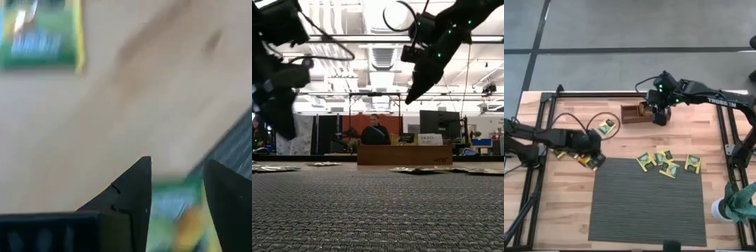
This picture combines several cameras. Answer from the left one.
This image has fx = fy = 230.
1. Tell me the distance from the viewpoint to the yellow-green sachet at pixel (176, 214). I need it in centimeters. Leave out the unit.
15.9
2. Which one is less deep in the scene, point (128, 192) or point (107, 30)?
point (128, 192)
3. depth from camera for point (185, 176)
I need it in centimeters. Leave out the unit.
16.4
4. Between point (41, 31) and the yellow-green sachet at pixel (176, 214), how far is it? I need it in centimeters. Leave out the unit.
16.8
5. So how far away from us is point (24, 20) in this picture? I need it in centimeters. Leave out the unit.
18.4
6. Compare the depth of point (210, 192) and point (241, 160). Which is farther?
point (241, 160)
